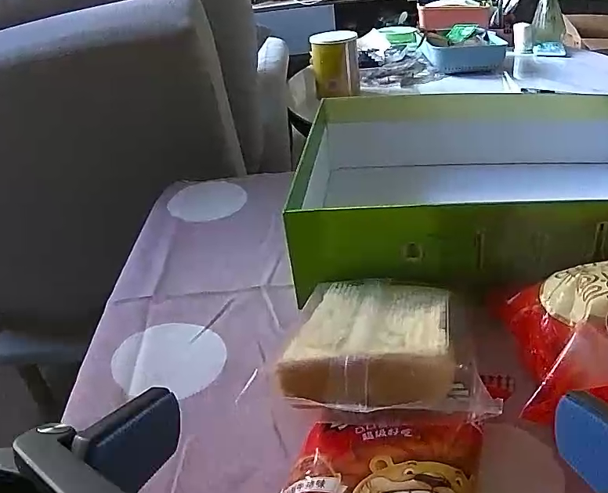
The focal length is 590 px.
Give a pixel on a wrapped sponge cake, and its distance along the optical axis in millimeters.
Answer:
[369,344], 243 millimeters

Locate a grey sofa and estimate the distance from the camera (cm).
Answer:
(52, 109), 54.6 cm

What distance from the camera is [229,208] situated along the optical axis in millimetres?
480

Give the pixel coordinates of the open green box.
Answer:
[490, 242]

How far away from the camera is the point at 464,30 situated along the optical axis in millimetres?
1166

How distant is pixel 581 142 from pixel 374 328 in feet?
1.069

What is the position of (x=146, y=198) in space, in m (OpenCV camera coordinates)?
(-0.186, -0.057, 0.681)

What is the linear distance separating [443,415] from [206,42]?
17.25 inches

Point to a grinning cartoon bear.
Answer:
(389, 485)

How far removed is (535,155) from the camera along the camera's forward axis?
485 mm

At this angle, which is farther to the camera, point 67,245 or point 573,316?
point 67,245

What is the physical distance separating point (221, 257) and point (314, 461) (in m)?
0.212

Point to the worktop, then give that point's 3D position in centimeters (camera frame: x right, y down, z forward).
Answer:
[177, 297], at (-8.3, 3.3, 38.1)

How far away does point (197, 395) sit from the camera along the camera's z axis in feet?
0.990

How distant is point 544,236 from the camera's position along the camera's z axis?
0.307 m

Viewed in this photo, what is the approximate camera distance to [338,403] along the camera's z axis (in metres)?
0.227

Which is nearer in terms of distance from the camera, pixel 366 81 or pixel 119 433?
pixel 119 433

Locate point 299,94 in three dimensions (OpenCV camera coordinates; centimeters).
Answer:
(-1.1, -27.7, 105.2)

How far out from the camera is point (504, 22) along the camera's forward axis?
124.5cm

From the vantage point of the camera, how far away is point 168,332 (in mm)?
350

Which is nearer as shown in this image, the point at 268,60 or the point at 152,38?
the point at 152,38

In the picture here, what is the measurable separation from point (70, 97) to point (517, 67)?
0.898 metres
